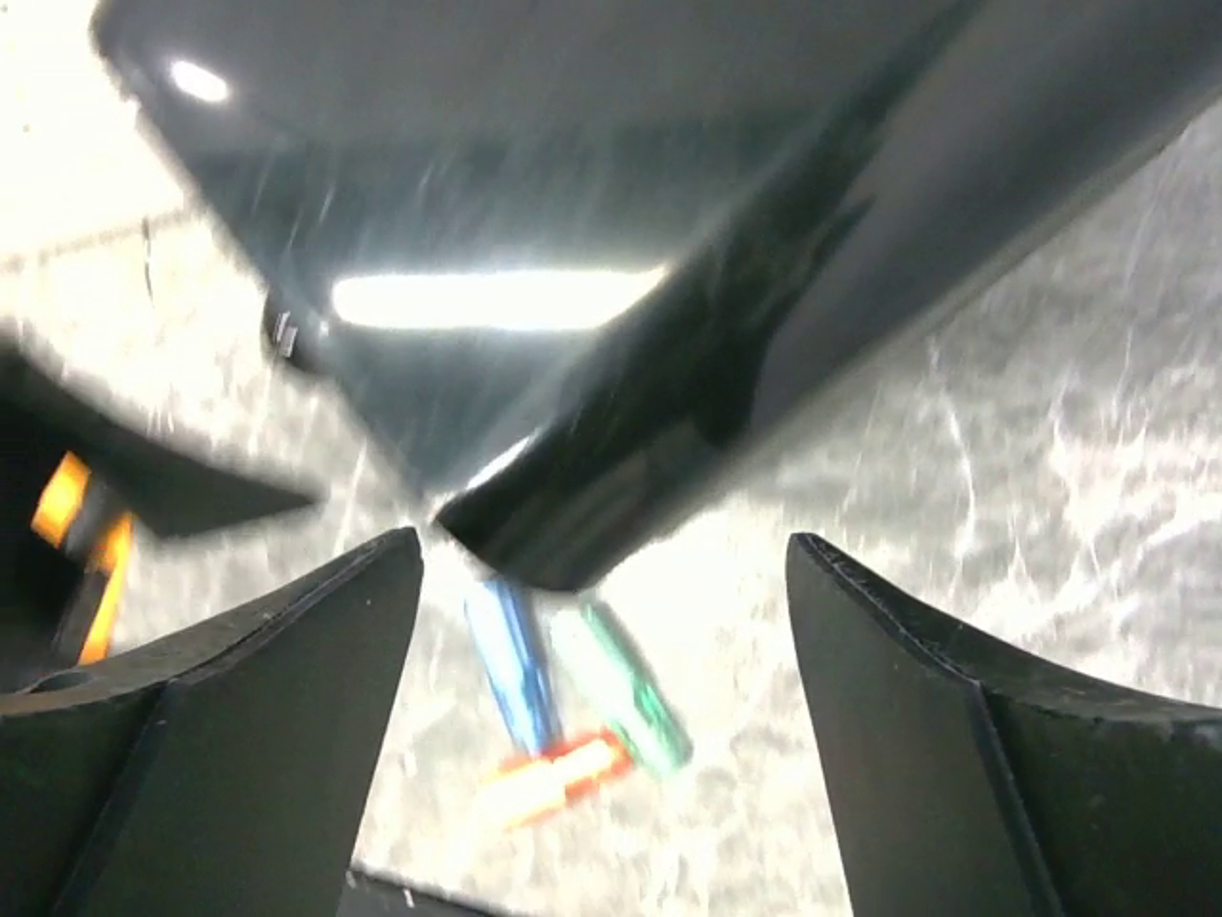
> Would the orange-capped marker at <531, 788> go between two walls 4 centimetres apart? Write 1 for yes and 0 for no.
1
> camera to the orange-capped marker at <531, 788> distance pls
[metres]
Maybe 0.367 metres.
